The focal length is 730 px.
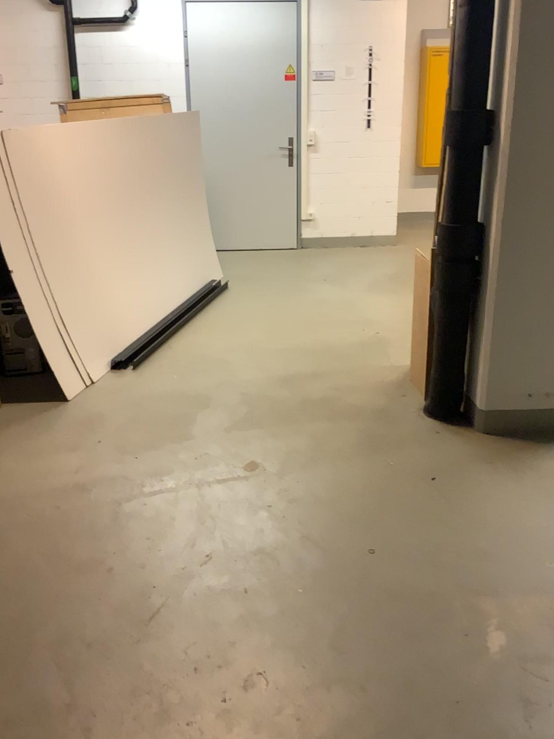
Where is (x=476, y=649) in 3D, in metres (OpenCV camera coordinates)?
(0.57, 0.79, 2.09)

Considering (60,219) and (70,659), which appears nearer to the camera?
(70,659)

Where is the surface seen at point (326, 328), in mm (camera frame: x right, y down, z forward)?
(333, -275, 4870)

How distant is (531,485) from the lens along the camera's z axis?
2935 mm

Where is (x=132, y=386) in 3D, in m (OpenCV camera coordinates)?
(-0.79, 0.09, 3.98)

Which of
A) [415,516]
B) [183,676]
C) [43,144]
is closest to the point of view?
[183,676]

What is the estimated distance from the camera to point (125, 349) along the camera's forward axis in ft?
14.6

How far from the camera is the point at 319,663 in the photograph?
2062 millimetres

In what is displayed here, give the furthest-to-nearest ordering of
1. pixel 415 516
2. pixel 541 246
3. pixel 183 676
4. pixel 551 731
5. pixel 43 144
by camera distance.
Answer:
pixel 43 144 > pixel 541 246 > pixel 415 516 > pixel 183 676 > pixel 551 731

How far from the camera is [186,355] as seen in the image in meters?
4.43

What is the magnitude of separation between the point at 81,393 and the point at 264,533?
1.66m

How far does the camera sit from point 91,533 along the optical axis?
268cm

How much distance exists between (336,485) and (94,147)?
2.77 metres

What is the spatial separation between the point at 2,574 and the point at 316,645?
3.58ft

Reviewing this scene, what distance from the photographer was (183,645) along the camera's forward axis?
2141 mm

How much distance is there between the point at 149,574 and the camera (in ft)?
8.06

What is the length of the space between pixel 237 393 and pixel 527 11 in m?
2.22

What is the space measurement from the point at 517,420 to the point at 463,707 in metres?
1.71

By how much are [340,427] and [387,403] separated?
0.39 meters

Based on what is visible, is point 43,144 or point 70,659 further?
point 43,144

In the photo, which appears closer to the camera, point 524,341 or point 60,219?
point 524,341

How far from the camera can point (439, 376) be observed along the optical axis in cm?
346

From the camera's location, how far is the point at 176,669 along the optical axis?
206 centimetres
